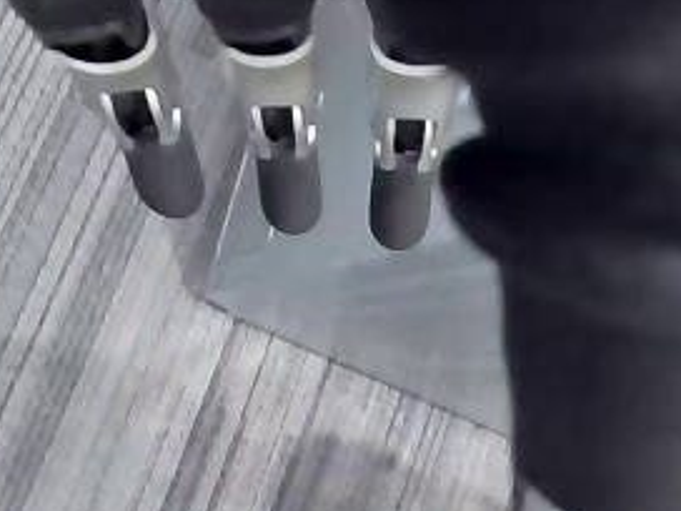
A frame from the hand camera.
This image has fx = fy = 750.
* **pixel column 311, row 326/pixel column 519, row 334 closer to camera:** pixel column 519, row 334
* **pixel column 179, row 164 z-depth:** 172 millimetres
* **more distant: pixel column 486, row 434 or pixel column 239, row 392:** pixel column 486, row 434
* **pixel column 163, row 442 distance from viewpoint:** 615 millimetres
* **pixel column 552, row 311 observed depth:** 60 millimetres
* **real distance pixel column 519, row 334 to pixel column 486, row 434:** 754 millimetres
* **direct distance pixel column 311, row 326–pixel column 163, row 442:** 156 millimetres
